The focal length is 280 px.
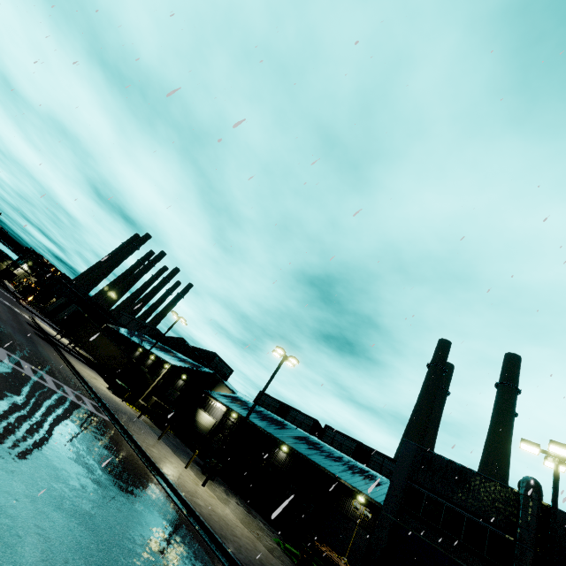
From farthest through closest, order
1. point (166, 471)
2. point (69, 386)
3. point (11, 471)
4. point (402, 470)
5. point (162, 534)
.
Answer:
point (402, 470), point (69, 386), point (166, 471), point (162, 534), point (11, 471)

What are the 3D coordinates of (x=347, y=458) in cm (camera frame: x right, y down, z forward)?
(653, 1789, 2884)

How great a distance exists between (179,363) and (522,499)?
108 feet

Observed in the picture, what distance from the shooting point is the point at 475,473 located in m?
18.7

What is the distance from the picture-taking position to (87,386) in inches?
889

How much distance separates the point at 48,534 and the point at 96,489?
347cm

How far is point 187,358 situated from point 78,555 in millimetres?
37785

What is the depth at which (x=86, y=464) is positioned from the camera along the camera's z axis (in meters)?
9.73

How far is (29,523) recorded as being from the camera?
5566mm

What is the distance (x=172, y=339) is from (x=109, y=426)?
32222 mm

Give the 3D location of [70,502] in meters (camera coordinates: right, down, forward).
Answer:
(-5.34, 5.52, 7.11)

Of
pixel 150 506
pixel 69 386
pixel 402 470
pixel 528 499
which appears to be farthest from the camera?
pixel 402 470

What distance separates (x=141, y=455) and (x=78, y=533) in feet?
33.9

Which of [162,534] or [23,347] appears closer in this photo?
[162,534]

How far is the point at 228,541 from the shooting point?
11.6 metres

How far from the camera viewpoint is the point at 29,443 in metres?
8.38

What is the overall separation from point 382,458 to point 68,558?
32.2 m

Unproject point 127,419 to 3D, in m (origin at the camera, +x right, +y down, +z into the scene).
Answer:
(-11.30, 9.95, 20.61)

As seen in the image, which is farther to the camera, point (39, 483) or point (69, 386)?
point (69, 386)

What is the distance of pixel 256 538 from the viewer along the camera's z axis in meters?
16.0

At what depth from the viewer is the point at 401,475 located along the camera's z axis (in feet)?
65.8

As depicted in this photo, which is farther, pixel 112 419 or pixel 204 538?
pixel 112 419

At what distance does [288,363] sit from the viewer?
22781mm
